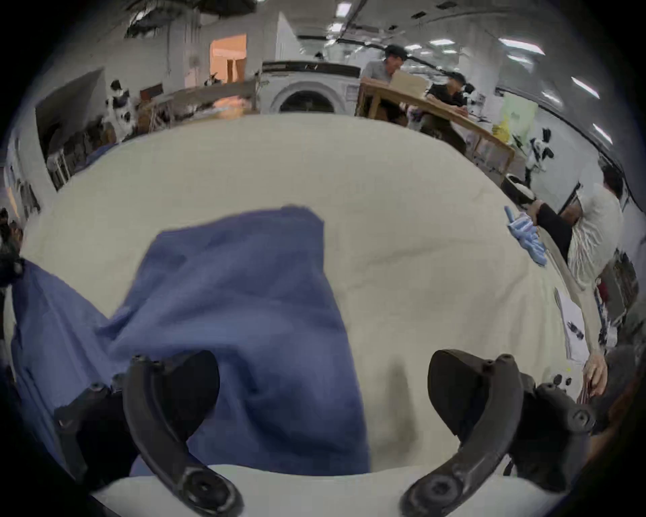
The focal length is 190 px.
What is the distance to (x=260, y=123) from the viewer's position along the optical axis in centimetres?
46.8

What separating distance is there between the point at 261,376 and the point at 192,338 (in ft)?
0.18

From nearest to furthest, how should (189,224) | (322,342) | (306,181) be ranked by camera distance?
(322,342) → (189,224) → (306,181)

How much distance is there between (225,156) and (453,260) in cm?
39.1

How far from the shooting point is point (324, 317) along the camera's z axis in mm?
128

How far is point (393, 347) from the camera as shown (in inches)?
4.76

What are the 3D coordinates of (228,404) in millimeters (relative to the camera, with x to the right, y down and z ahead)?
(-58, 90, 86)

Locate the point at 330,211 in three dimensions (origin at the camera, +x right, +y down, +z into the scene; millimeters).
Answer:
(8, -52, 207)

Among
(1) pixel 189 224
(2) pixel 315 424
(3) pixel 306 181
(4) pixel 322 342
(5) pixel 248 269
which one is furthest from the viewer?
(3) pixel 306 181

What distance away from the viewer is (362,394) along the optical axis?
10.0 cm

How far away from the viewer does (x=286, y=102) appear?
89.0 cm

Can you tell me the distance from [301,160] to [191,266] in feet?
0.79

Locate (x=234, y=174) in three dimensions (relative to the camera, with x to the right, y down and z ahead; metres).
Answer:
(-0.130, -0.125, 0.246)

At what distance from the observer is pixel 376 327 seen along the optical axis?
130 mm

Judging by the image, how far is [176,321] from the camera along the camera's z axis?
10.9 centimetres

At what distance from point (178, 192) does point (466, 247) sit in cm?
39.7

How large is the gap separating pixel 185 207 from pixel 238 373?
0.20m

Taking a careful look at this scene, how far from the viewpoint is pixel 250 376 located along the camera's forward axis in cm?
10.1

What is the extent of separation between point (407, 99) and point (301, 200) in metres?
1.22

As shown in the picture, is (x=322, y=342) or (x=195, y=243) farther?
(x=195, y=243)

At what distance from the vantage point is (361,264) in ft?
0.54

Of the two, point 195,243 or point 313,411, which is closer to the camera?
point 313,411

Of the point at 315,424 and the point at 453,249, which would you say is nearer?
the point at 315,424
